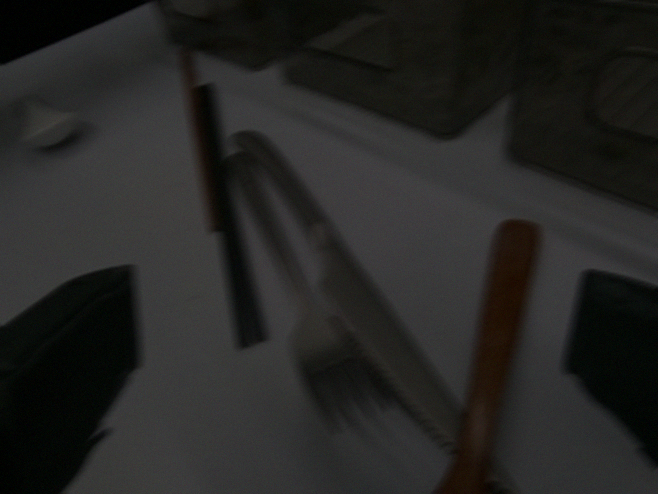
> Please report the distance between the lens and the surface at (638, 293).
Roughly 7.3 centimeters.
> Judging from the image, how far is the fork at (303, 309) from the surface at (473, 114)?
Roughly 14.7 centimeters.
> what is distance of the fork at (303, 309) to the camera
Roughly 18.3 centimeters.
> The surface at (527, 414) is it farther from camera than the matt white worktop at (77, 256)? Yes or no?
No.
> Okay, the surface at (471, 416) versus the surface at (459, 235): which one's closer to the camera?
The surface at (471, 416).
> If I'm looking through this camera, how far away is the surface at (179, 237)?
Roughly 23.0 centimeters.
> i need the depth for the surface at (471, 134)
Roughly 24.5 centimeters.
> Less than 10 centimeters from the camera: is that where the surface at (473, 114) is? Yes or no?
No.
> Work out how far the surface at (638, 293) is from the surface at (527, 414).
Roughly 8.5 centimeters.
